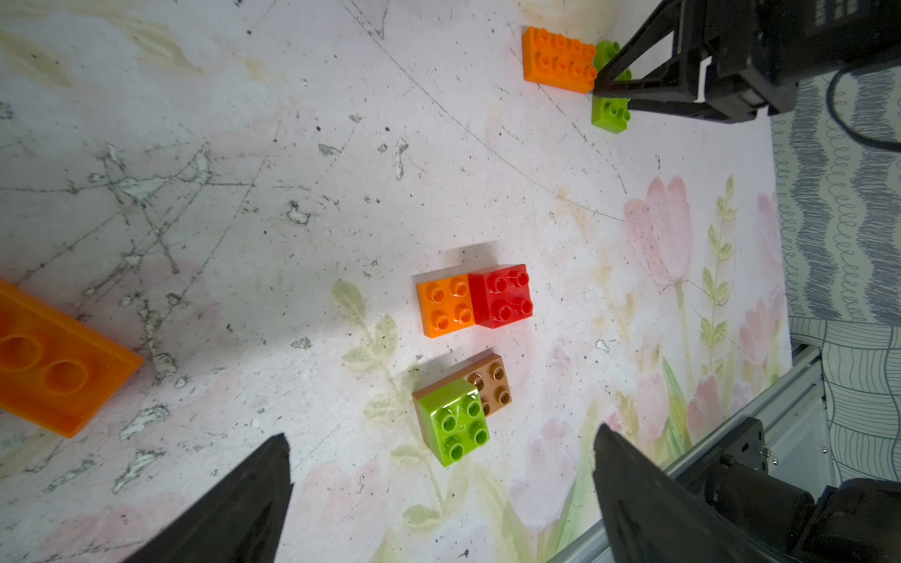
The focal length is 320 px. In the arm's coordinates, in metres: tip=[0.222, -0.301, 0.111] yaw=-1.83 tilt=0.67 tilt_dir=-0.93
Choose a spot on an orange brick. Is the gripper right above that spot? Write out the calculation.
Orange brick: at (444, 304)
Spot straight below the gripper: (369, 374)
Error right in the image: about 0.043 m
Error up in the image: about 0.037 m
Image right, in the arm's axes = (cos(yaw), sin(yaw)) = (cos(-1.83), sin(-1.83)) = (-0.256, -0.967)
Image up, in the arm's axes = (-sin(yaw), cos(yaw)) = (0.967, -0.256)
Move = error right * image right + error up * image up = 0.043 * (-0.256, -0.967) + 0.037 * (0.967, -0.256) = (0.025, -0.051) m
Goal = tip + move = (0.222, -0.301) + (0.025, -0.051) = (0.247, -0.352) m
Distance to move = sqrt(0.025^2 + (-0.051)^2) = 0.057 m
Lined up (within 0.02 m)? 0.057 >= 0.02, so no
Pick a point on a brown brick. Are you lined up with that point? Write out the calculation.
Brown brick: at (493, 382)
Spot straight below the gripper: (369, 374)
Error right in the image: about 0.080 m
Error up in the image: about -0.012 m
Image right, in the arm's axes = (cos(yaw), sin(yaw)) = (cos(-1.83), sin(-1.83)) = (-0.256, -0.967)
Image up, in the arm's axes = (-sin(yaw), cos(yaw)) = (0.967, -0.256)
Move = error right * image right + error up * image up = 0.080 * (-0.256, -0.967) + (-0.012) * (0.967, -0.256) = (-0.032, -0.074) m
Goal = tip + move = (0.222, -0.301) + (-0.032, -0.074) = (0.190, -0.375) m
Distance to move = sqrt((-0.032)^2 + (-0.074)^2) = 0.081 m
Lined up (within 0.02 m)? 0.081 >= 0.02, so no
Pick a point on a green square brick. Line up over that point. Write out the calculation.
Green square brick: at (456, 421)
Spot straight below the gripper: (369, 374)
Error right in the image: about 0.040 m
Error up in the image: about -0.022 m
Image right, in the arm's axes = (cos(yaw), sin(yaw)) = (cos(-1.83), sin(-1.83)) = (-0.256, -0.967)
Image up, in the arm's axes = (-sin(yaw), cos(yaw)) = (0.967, -0.256)
Move = error right * image right + error up * image up = 0.040 * (-0.256, -0.967) + (-0.022) * (0.967, -0.256) = (-0.032, -0.033) m
Goal = tip + move = (0.222, -0.301) + (-0.032, -0.033) = (0.190, -0.334) m
Distance to move = sqrt((-0.032)^2 + (-0.033)^2) = 0.046 m
Lined up before moving (within 0.02 m)? 0.046 >= 0.02, so no
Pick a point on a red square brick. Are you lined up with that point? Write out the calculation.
Red square brick: at (503, 294)
Spot straight below the gripper: (369, 374)
Error right in the image: about 0.073 m
Error up in the image: about 0.043 m
Image right, in the arm's axes = (cos(yaw), sin(yaw)) = (cos(-1.83), sin(-1.83)) = (-0.256, -0.967)
Image up, in the arm's axes = (-sin(yaw), cos(yaw)) = (0.967, -0.256)
Move = error right * image right + error up * image up = 0.073 * (-0.256, -0.967) + 0.043 * (0.967, -0.256) = (0.023, -0.082) m
Goal = tip + move = (0.222, -0.301) + (0.023, -0.082) = (0.245, -0.383) m
Distance to move = sqrt(0.023^2 + (-0.082)^2) = 0.085 m
Lined up (within 0.02 m)? 0.085 >= 0.02, so no
